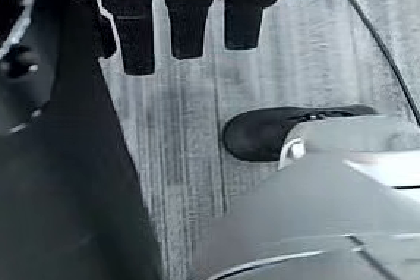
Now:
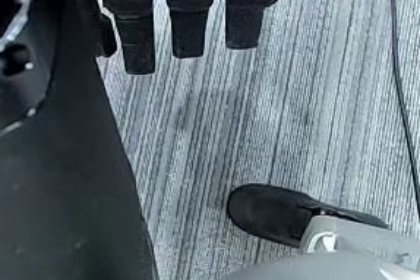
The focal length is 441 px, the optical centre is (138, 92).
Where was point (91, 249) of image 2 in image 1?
on the gripper
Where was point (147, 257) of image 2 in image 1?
on the gripper
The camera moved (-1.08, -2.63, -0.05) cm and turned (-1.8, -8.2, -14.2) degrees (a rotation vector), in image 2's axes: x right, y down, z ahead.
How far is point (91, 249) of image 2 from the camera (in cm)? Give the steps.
Match in image 1: it moves with the camera, so can't triangulate
Estimated depth ≈ 7.1 cm
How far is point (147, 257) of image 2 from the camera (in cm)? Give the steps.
Match in image 1: it moves with the camera, so can't triangulate
Estimated depth ≈ 8.3 cm
